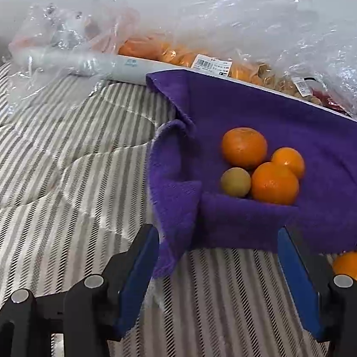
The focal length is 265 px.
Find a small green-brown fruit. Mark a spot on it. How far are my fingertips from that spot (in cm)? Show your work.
Where the fingertips would meet: at (218, 231), depth ≈ 13.1 cm
Small green-brown fruit: at (235, 182), depth ≈ 19.8 cm
Forward = object depth - fingertip depth = 19.8 - 13.1 = 6.7 cm
Right of the fingertips ≈ 1.3 cm
Down from the fingertips ≈ -2.0 cm
Distance = √(forward² + right² + down²) = √(6.7² + 1.3² + (-2.0)²) = 7.1 cm
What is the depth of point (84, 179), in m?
0.18
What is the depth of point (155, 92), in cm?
30.7
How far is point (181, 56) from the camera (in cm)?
38.6
